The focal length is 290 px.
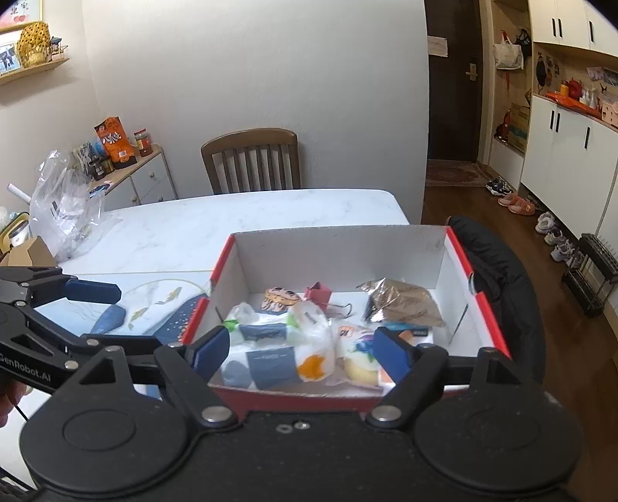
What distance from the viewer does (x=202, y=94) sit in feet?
3.533

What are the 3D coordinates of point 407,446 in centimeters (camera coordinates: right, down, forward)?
(2.0, 3.6, 4.5)

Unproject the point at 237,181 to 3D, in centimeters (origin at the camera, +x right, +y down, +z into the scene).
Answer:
(-32.1, -40.3, 133.9)

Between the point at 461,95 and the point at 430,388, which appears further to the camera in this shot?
the point at 461,95

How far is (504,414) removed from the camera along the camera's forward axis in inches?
1.84

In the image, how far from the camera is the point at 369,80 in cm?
100.1

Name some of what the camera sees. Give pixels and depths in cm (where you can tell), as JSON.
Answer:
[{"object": "wooden chair", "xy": [251, 158], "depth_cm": 127.0}, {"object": "pink binder clip", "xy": [319, 295]}, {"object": "gold foil packet", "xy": [402, 301], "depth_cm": 28.4}, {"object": "colourful snack bag", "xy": [359, 351], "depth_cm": 27.6}, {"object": "clear plastic bag", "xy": [66, 209]}, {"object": "tissue pack", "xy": [270, 348], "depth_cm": 25.0}]

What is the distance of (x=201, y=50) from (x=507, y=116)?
8.225ft

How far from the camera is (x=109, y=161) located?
1.087 metres

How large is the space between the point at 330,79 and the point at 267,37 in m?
0.327

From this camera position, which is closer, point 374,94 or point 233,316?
point 233,316

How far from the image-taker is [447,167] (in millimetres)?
2499

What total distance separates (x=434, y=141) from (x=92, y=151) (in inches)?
112.33

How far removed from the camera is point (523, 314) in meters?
0.279

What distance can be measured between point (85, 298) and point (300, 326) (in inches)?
7.46

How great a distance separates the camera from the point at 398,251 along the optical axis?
35.0cm

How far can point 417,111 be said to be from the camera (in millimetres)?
1063

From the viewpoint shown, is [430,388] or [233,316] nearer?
[430,388]
